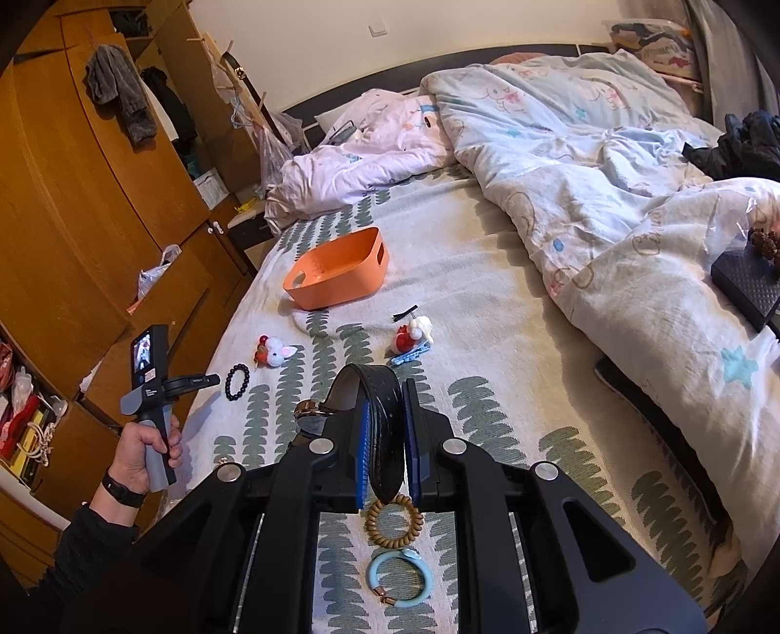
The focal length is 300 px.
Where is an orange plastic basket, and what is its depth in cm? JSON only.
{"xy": [323, 267], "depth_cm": 64.5}
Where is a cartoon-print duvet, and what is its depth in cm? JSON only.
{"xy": [575, 146], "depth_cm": 60.8}
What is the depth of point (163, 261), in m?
1.081
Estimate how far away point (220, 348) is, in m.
0.607
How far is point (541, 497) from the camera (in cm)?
5.6
